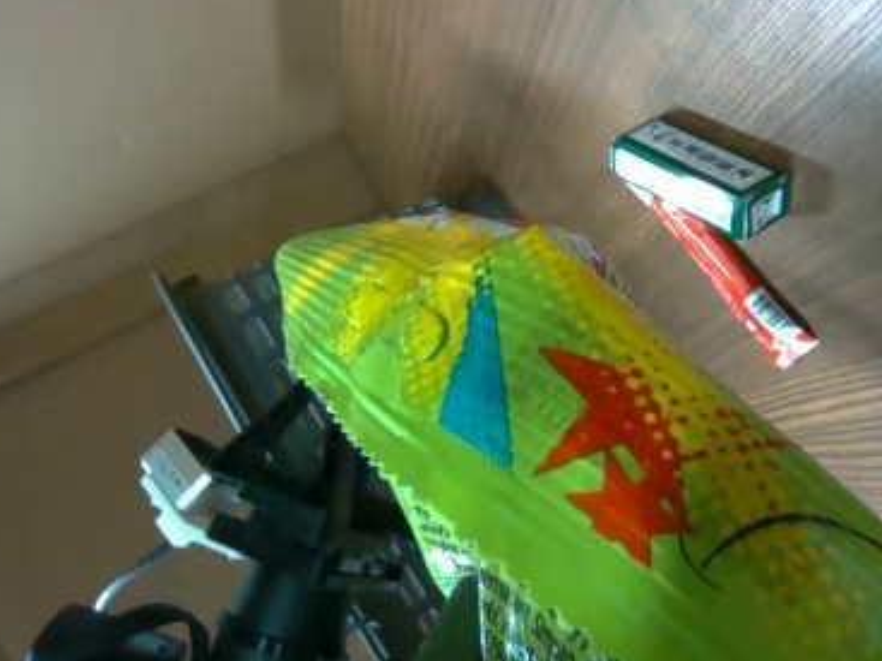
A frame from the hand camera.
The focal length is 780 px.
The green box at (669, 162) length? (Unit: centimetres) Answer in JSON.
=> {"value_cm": 9.9}
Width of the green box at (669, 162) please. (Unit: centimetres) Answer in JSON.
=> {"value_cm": 3.6}
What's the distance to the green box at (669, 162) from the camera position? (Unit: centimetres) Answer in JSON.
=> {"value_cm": 39.5}
